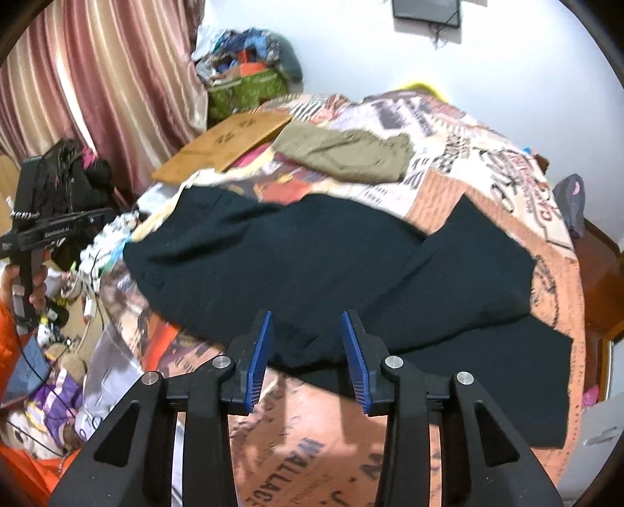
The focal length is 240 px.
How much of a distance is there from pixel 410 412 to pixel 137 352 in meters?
0.312

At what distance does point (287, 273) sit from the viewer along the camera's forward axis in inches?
9.46

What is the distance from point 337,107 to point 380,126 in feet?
1.536

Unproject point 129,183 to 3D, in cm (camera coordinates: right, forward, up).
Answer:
(-114.4, 121.3, 49.5)

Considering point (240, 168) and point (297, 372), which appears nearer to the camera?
point (297, 372)

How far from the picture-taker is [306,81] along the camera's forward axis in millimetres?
1444

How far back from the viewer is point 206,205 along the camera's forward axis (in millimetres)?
346

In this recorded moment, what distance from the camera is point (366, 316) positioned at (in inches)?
7.64

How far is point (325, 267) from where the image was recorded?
23.6 centimetres

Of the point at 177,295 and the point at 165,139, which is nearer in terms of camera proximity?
the point at 177,295

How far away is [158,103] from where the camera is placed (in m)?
1.171

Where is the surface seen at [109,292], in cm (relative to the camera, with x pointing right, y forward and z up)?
(-30.6, 28.4, -5.3)

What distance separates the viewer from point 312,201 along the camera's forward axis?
0.317 m

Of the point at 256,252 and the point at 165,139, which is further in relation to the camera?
the point at 165,139

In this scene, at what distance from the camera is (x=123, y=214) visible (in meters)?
0.718

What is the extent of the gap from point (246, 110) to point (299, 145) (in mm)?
1257

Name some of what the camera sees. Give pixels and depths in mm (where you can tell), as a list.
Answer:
- black fabric pants (296,265): 246 mm
- crumpled olive-green cloth garment (343,153): 454 mm
- striped pink curtain (109,78)
- flat brown cardboard sheet (229,140): 743 mm
- patchwork printed bedspread (487,187): 330 mm
- green fabric bag (250,93): 1299 mm

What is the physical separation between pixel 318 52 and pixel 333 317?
1.789 meters
